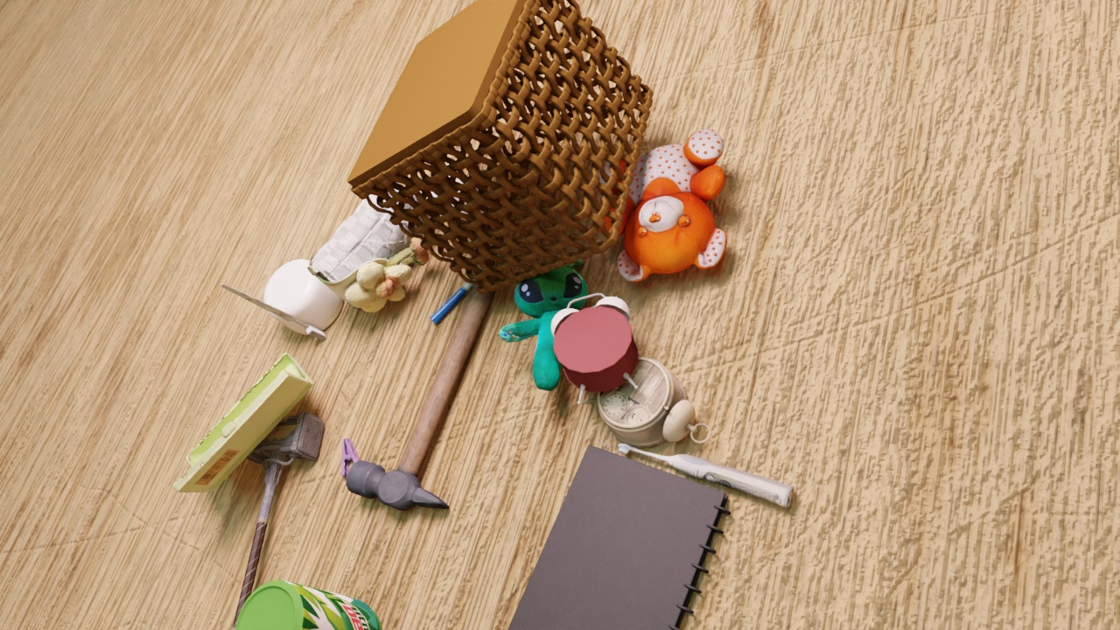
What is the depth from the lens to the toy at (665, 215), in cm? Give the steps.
Edges: (714, 131), (625, 279)
Physical span across the view ≈ 19.9 cm
Span in pixels = √((714 − 625)² + (279 − 131)²) = 173 px
Focal length ≈ 800 px
Depth = focal length × physical span / span in pixels = 800 × 19.9 / 173 = 92.0 cm
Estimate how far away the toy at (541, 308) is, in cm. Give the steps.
Edges: (580, 260), (539, 389)
Physical span across the view ≈ 15.7 cm
Span in pixels = √((580 − 539)² + (389 − 260)²) = 135 px
Depth = focal length × physical span / span in pixels = 800 × 15.7 / 135 = 93.0 cm
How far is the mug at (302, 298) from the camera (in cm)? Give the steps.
Edges: (272, 274), (341, 310)
Physical span across the view ≈ 10.9 cm
Span in pixels = √((341 − 272)² + (310 − 274)²) = 78 px
Depth = focal length × physical span / span in pixels = 800 × 10.9 / 78 = 111.8 cm
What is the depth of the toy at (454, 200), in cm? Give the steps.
Edges: (465, 168), (465, 222)
Physical span across the view ≈ 7.5 cm
Span in pixels = 222 − 168 = 54 px
Depth = focal length × physical span / span in pixels = 800 × 7.5 / 54 = 111.1 cm
